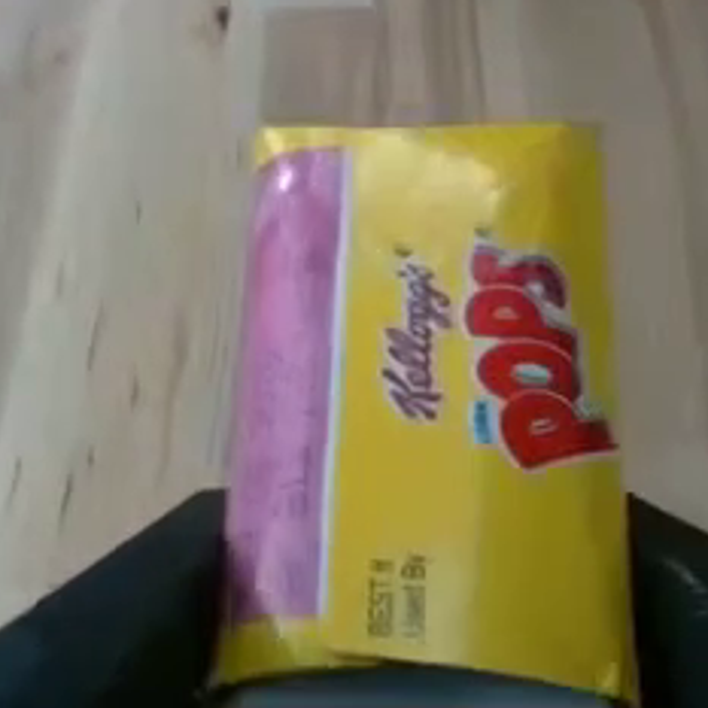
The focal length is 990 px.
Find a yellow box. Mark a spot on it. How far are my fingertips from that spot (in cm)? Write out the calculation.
Where the fingertips would meet: at (425, 539), depth ≈ 11.0 cm
Yellow box: at (426, 636), depth ≈ 7.9 cm
Forward = object depth - fingertip depth = 7.9 - 11.0 = -3.1 cm
Right of the fingertips ≈ -0.3 cm
Down from the fingertips ≈ 0.3 cm
Distance = √(forward² + right² + down²) = √((-3.1)² + (-0.3)² + 0.3²) = 3.1 cm
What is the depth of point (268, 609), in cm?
8.4
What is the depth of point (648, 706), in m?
0.090
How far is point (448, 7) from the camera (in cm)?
30.6
